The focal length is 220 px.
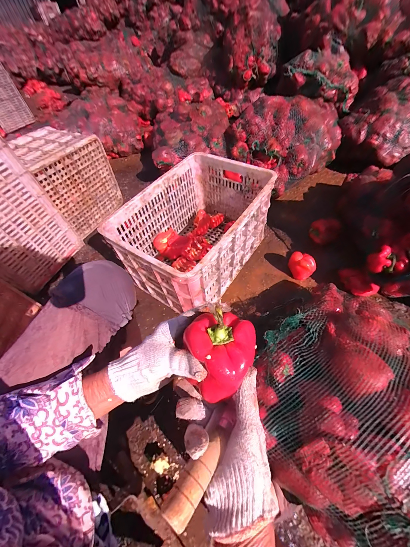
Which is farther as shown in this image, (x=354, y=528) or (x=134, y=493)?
(x=134, y=493)

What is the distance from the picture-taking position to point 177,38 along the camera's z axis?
1.566m

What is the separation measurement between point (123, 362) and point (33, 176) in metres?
0.788

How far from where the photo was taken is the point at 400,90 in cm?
103.4

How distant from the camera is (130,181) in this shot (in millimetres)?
1267

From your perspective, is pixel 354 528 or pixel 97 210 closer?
pixel 354 528

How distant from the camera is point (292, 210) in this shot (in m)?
0.982

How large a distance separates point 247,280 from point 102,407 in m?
0.647

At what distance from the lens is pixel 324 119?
1.008 m

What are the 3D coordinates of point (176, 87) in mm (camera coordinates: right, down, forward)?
(-207, -1327, 1559)

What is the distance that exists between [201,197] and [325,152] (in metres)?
0.633

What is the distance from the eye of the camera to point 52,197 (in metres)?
0.807

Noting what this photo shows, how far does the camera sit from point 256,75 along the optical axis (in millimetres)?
1509

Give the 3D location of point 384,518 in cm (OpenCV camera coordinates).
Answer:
(27.0, 36.8, 32.8)

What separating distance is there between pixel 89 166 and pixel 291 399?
107.2 cm

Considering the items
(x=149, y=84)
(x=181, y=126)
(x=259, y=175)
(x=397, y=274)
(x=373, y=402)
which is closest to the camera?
(x=373, y=402)

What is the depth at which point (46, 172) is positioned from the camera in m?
0.763

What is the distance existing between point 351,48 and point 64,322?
1.927 m

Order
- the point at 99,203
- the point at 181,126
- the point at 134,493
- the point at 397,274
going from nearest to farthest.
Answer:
the point at 134,493 < the point at 397,274 < the point at 99,203 < the point at 181,126

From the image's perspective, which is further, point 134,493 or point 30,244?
point 30,244

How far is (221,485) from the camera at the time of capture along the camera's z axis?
0.204m

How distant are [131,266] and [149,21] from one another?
221.0 cm

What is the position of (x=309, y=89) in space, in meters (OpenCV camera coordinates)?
(0.565, -0.990, 1.176)
